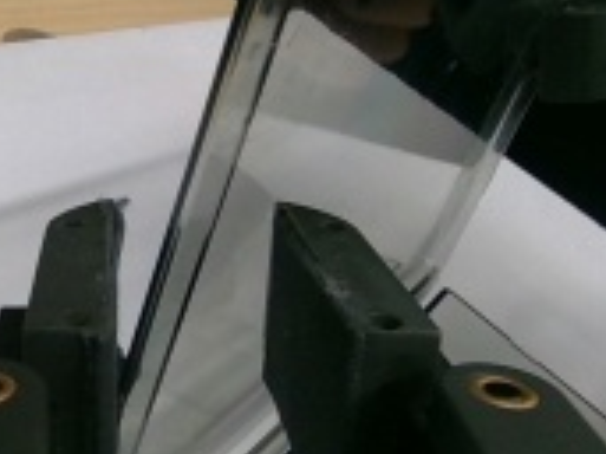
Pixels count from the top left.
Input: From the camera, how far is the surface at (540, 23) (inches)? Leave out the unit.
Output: 8.3
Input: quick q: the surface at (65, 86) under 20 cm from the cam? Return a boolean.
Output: False
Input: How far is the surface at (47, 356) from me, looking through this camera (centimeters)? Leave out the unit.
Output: 7.4
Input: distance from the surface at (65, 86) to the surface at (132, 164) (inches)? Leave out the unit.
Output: 2.1
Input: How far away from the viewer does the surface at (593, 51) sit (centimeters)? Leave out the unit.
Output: 21.5
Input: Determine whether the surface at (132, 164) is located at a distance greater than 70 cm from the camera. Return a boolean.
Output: False
